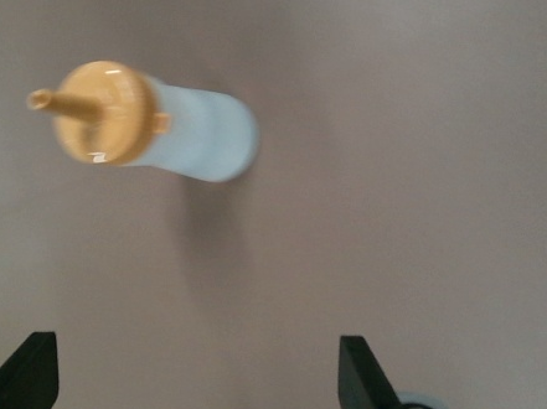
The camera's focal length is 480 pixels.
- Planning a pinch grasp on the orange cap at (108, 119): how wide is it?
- 0.057 metres
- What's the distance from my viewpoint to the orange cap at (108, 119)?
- 0.249 metres
